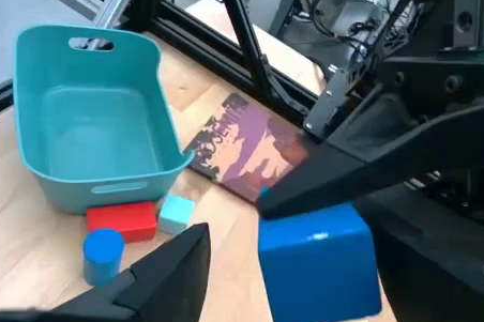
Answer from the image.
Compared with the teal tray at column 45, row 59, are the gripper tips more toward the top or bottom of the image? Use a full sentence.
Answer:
The gripper tips are nearer the bottom of the image than the teal tray at column 45, row 59.
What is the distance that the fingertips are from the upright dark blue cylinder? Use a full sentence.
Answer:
Right now, the upright dark blue cylinder is 22.4 cm from the gripper tips.
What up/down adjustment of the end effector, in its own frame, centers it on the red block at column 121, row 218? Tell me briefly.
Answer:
It's 8.8 cm down in the gripper's frame.
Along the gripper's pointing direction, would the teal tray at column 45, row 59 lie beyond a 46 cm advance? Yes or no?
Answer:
no
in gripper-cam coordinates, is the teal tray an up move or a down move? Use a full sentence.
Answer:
For pointing at the teal tray, the required shift in the wrist image is up.
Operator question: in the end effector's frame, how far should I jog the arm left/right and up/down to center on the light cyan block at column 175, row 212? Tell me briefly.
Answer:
Move the gripper 9.3 cm left and 9.2 cm down.
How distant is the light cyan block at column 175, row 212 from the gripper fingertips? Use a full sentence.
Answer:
The distance separating the light cyan block at column 175, row 212 from the fingertips is 25.4 cm.
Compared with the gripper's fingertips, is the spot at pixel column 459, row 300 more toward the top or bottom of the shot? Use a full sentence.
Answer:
The spot at pixel column 459, row 300 is nearer the bottom of the shot than the gripper's fingertips.
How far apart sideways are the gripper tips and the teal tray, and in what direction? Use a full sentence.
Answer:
The side-to-side move that centers the gripper on the teal tray is 24.1 cm left.
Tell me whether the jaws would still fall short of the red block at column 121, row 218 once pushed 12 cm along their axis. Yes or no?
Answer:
yes
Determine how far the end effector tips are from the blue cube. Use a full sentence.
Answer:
Right now, the blue cube is 2.0 cm from the gripper tips.
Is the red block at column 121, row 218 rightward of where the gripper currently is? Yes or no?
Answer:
no
